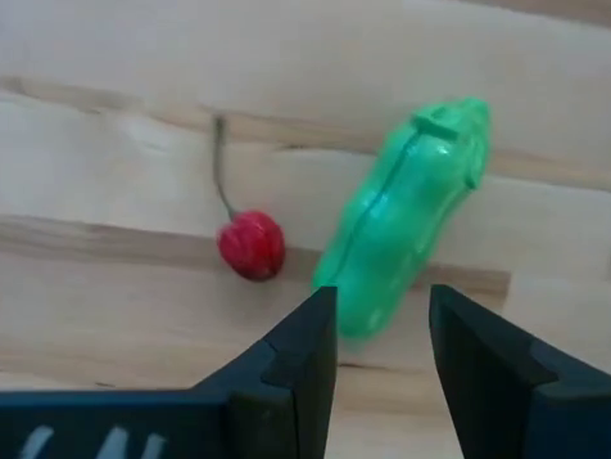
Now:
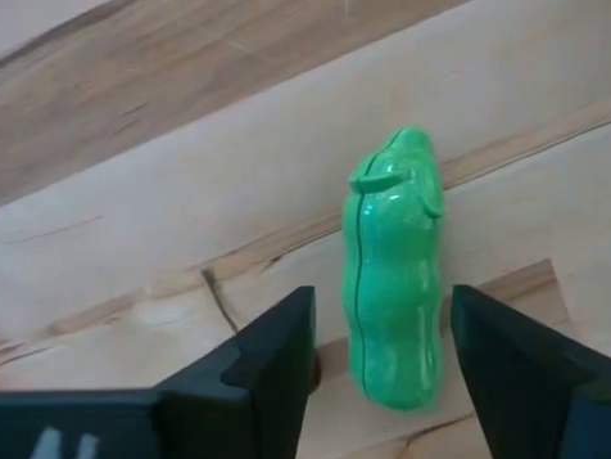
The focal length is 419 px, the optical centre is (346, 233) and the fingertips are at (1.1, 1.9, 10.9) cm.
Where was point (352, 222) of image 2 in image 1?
[393, 154]
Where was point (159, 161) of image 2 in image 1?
out of view
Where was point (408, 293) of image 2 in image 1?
[403, 245]
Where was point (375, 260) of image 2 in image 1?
[395, 200]
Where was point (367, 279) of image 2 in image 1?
[378, 214]
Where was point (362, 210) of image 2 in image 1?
[407, 147]
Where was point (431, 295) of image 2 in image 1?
[421, 256]
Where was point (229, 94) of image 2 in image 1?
out of view
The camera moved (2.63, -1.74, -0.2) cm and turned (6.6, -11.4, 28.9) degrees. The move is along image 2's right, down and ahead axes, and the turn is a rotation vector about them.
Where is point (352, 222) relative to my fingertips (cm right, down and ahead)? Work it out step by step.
In image 1: (393, 154)
Lens distortion: small
With the camera's turn undone = (393, 154) rotated by (-6.6, 11.4, -28.9) degrees = (442, 166)
Parallax in x = 442 - 352 = 90 px
Pixels from centre = 442 - 346 = 96 px
Depth = (focal length * move right - pixels from centre * move ahead) / parallax = (419 * 2.63 - 96 * (-0.2)) / 90 = (1101.97 - (-19.2)) / 90 = 1121.17 / 90 = 12.5 cm
Right of the camera = (x - centre x) * depth / focal length = (352 - 346) * 12.5 / 419 = 0.2 cm
Down from the camera = (y - centre y) * depth / focal length = (222 - 233) * 12.5 / 419 = -0.3 cm
Offset = (right, down, depth) - fingertips = (0.2, -0.3, 12.5) - (1.1, 1.9, 10.9) = (-0.9, -2.2, 1.6) cm
Between the fingers? no
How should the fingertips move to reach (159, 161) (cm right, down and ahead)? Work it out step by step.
In image 1: out of view, so can't triangulate
Depth by eye ≈ 14.3 cm
Right of the camera = (x - centre x) * depth / focal length = (159 - 346) * 14.3 / 419 = -6.4 cm
Down from the camera = (y - centre y) * depth / focal length = (161 - 233) * 14.3 / 419 = -2.5 cm
Offset = (right, down, depth) - fingertips = (-6.4, -2.5, 14.3) - (1.1, 1.9, 10.9) = (-7.5, -4.4, 3.4) cm
Between the fingers? no
